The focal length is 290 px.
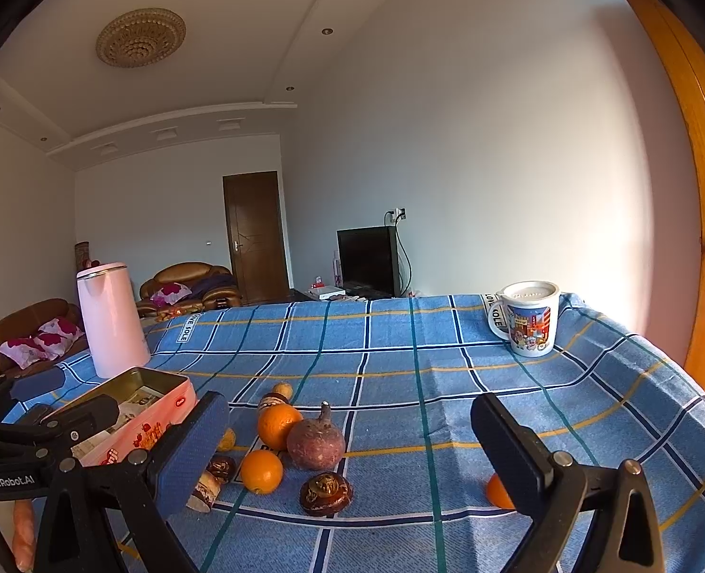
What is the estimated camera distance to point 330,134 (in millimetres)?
2596

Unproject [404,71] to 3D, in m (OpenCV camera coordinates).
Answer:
(0.328, -1.382, 1.479)

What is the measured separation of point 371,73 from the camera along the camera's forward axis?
1784mm

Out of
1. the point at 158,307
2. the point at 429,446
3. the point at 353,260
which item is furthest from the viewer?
the point at 158,307

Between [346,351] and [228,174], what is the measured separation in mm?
4425

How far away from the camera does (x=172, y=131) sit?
3.115 metres

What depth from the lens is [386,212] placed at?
1903mm

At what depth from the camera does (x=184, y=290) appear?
3.200 metres

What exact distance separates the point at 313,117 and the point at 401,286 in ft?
7.570

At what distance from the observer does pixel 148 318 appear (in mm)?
2681

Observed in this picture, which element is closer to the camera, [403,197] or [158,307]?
[403,197]

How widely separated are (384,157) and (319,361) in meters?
1.787

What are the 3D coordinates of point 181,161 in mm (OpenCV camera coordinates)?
(-2564, -1955, 3611)

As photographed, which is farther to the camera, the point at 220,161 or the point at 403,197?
the point at 220,161

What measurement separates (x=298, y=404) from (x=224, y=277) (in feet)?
11.781

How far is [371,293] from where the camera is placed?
79.54 inches

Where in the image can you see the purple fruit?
[316, 442]

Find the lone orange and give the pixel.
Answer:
(498, 491)

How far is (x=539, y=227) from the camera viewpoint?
99.6 centimetres
